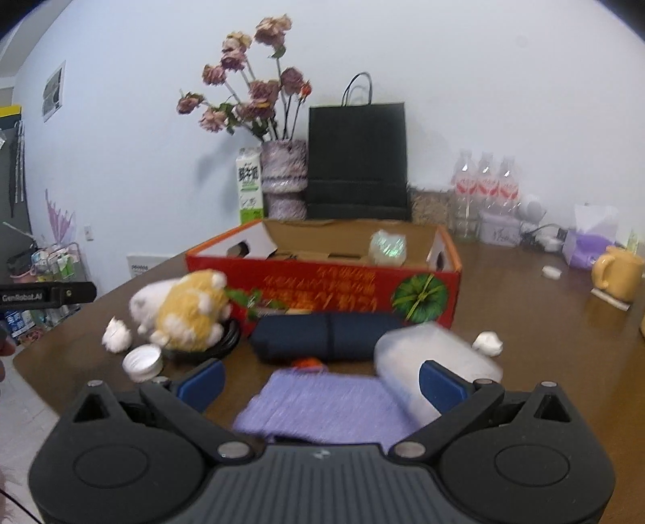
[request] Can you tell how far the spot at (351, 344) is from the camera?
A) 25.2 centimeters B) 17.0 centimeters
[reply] A)
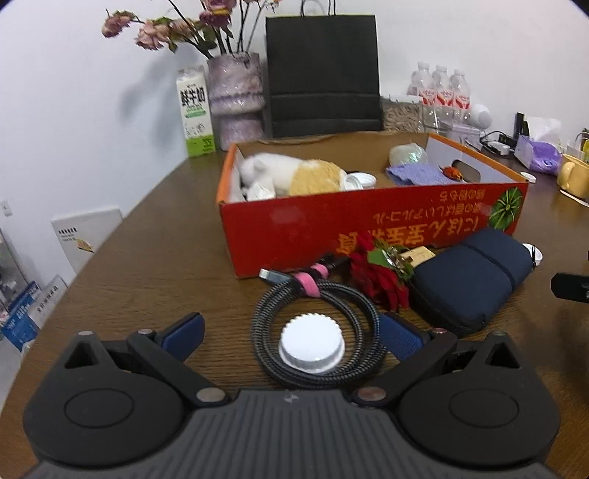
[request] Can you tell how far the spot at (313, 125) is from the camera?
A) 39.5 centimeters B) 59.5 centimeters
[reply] B)
